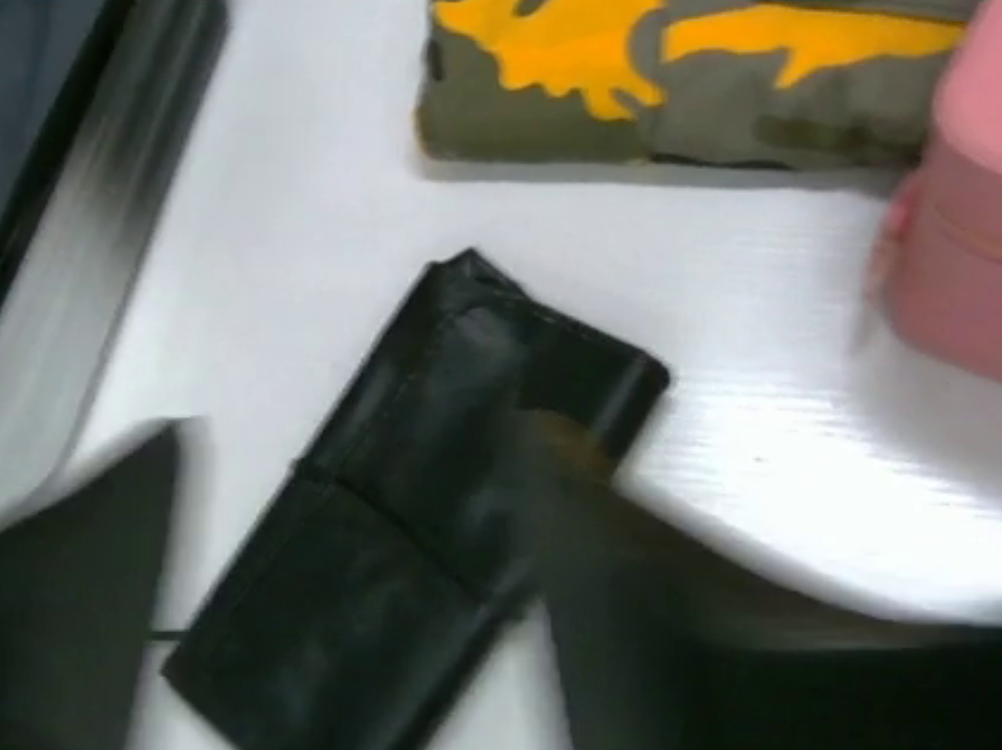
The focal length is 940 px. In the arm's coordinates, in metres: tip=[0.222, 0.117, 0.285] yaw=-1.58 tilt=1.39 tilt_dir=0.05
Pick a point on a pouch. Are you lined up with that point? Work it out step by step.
Pouch: pixel (416, 556)
Where the gripper would land, going straight down: (606, 670)
Error right in the picture: about -0.068 m
Error up in the picture: about 0.045 m
Picture right, in the arm's axes = (cos(yaw), sin(yaw)) = (cos(-1.58), sin(-1.58)) = (-0.009, -1.000)
Picture up, in the arm's axes = (-sin(yaw), cos(yaw)) = (1.000, -0.009)
Move = error right * picture right + error up * picture up = -0.068 * (-0.009, -1.000) + 0.045 * (1.000, -0.009) = (0.046, 0.068) m
New position = tip + move = (0.222, 0.117) + (0.046, 0.068) = (0.268, 0.185) m
Distance to move = sqrt(0.046^2 + 0.068^2) = 0.082 m
Lined up (within 0.02 m)? 0.082 >= 0.02, so no
